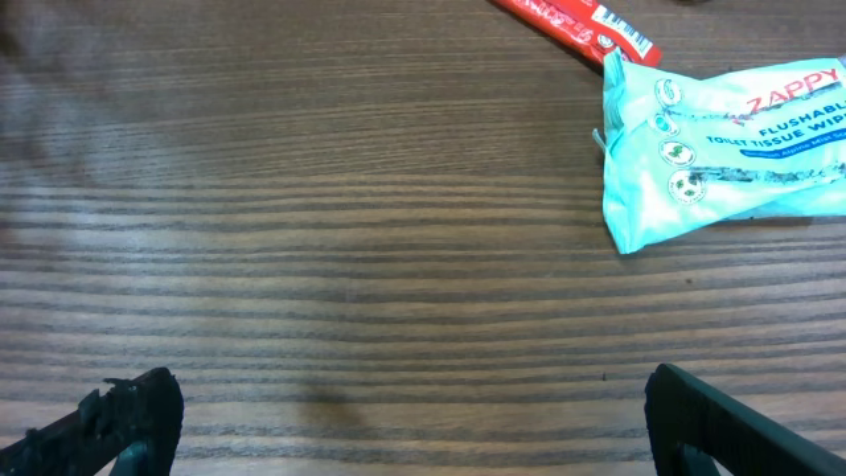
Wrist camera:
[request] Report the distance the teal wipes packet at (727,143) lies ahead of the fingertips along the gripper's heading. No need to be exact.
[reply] 0.10 m
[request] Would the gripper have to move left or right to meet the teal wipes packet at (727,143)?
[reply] right
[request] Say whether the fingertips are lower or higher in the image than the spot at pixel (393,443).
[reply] higher
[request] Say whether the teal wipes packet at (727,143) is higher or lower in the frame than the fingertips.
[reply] higher
